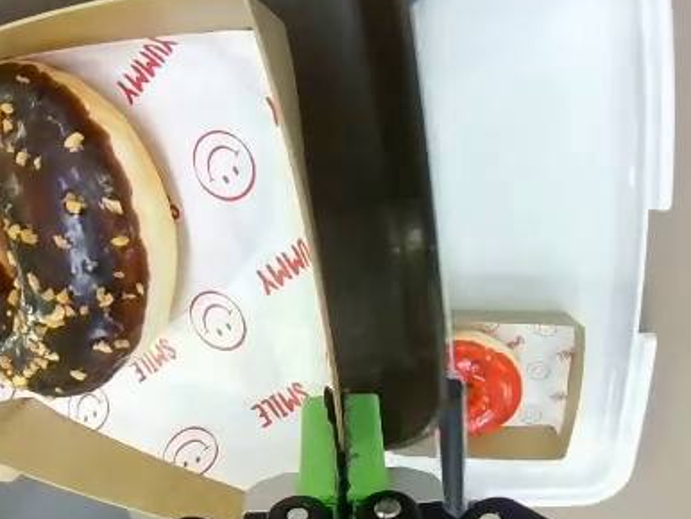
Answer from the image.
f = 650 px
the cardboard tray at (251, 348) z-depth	0.161 m
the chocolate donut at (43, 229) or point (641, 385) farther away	point (641, 385)
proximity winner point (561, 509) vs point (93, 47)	point (93, 47)
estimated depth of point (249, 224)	0.149 m
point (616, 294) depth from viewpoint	0.448 m
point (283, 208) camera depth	0.147 m
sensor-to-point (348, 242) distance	0.167 m
